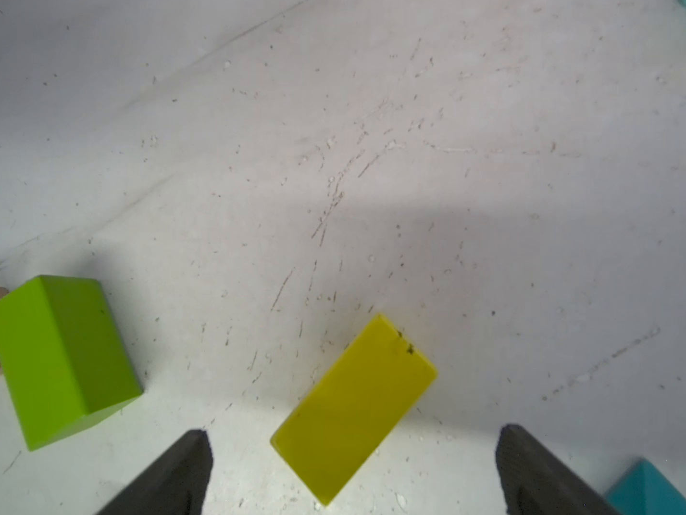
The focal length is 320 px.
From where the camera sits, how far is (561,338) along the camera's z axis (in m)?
0.14

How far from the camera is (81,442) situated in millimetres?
158

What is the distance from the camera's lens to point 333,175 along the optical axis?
0.16m

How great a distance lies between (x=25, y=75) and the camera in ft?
0.64

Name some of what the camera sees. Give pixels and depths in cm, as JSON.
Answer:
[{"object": "yellow block", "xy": [354, 408], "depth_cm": 11.7}, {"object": "teal triangle", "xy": [658, 508], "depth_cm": 11.2}]

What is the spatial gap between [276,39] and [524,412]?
20.6 cm

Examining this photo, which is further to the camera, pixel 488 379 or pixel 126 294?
pixel 126 294

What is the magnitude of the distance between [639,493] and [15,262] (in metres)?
0.30

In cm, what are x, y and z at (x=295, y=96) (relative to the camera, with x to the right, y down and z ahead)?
(-2.4, -7.7, 16.8)

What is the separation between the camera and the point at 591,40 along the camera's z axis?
15.0cm

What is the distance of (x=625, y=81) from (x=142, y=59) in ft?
0.81

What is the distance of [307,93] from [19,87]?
0.566ft

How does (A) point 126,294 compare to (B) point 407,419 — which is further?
(A) point 126,294

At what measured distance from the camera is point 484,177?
149 millimetres

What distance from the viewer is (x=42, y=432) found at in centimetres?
13.0

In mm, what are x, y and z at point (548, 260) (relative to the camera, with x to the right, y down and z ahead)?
(91, 1, 140)

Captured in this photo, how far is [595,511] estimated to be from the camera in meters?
0.06
